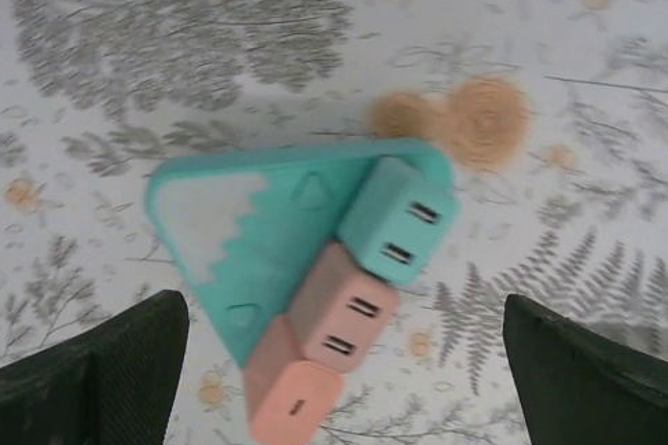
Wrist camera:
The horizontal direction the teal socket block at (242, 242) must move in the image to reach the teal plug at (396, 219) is right.
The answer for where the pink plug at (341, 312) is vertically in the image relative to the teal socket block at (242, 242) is down.
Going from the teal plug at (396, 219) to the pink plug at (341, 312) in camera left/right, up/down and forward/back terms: 2.0 centimeters left, 3.5 centimeters down and 0.7 centimeters forward.
